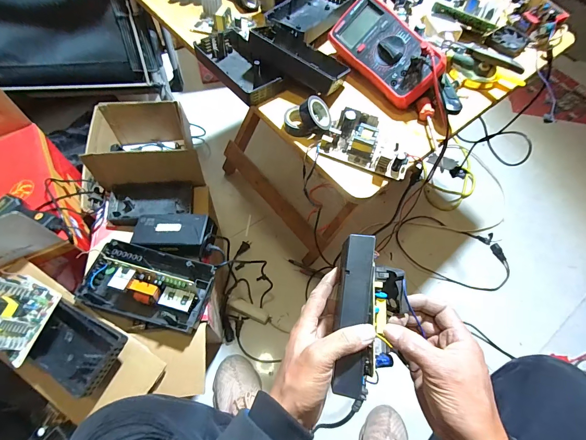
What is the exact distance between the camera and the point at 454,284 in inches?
35.68

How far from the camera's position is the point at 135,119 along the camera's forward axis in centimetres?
100.8

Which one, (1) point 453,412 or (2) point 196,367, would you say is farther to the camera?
(2) point 196,367

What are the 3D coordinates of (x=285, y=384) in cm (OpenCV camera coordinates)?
(-0.7, 16.2, 29.2)

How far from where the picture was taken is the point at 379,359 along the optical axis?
0.321 meters

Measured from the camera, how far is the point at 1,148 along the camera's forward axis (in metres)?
0.714

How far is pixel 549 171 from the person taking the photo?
1.137 m

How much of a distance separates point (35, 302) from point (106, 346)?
145 millimetres

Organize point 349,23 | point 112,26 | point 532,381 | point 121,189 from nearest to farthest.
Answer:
1. point 532,381
2. point 349,23
3. point 121,189
4. point 112,26

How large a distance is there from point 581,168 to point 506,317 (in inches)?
30.09

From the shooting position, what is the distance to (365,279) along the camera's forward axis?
1.067 ft

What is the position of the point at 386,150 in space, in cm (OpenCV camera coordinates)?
(13.1, -9.8, 41.8)

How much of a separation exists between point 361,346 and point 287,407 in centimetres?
9.1

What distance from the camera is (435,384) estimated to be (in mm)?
274

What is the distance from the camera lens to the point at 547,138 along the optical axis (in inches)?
46.37

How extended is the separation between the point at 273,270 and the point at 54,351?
54.1 cm

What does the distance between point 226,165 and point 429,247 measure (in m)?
0.738

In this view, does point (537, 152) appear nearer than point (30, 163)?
No

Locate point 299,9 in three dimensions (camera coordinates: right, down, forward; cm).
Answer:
(1.2, -38.5, 54.4)

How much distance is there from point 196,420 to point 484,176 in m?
1.181

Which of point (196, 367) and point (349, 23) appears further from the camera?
point (196, 367)

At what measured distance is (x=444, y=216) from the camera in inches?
40.66

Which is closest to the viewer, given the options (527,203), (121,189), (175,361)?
(175,361)
